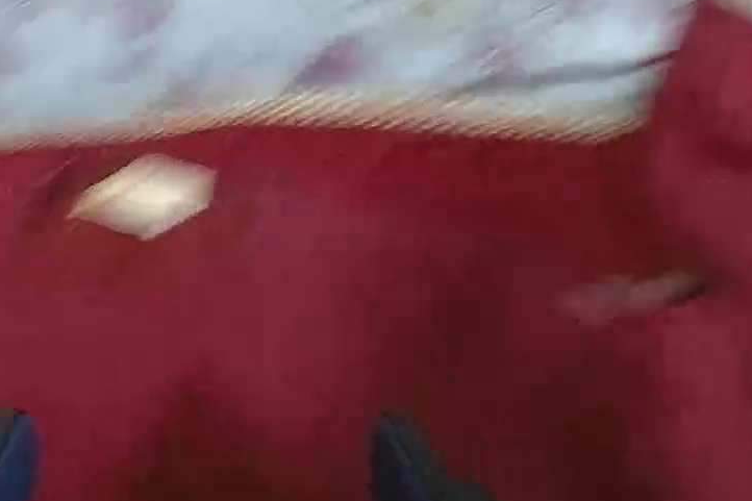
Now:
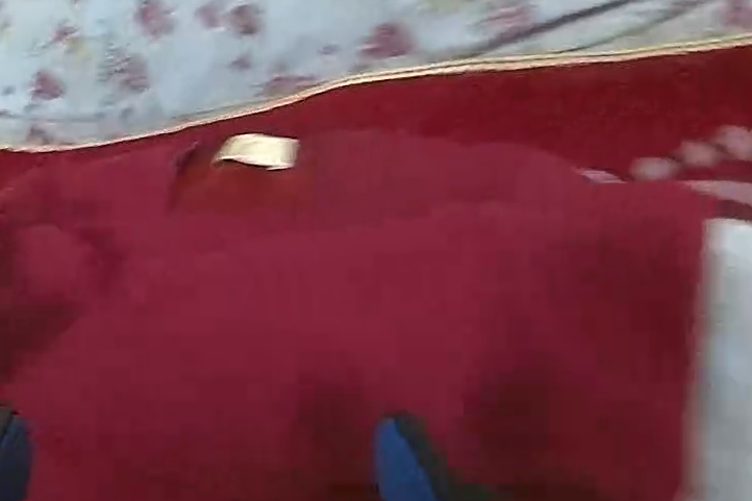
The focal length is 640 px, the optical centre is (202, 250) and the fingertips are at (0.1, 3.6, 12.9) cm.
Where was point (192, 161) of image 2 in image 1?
[50, 189]
